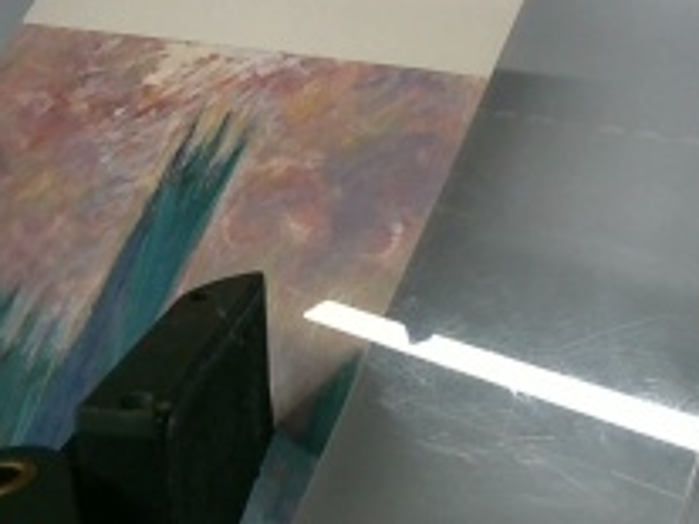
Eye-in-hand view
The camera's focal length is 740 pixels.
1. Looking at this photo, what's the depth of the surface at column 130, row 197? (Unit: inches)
5.7 in
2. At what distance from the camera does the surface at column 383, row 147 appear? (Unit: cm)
12.0 cm
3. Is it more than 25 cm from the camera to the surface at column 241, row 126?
No
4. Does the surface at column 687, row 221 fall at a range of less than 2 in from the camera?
No
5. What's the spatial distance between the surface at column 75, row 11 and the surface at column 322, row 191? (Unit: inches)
3.9 in
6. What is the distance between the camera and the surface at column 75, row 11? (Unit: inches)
7.3 in
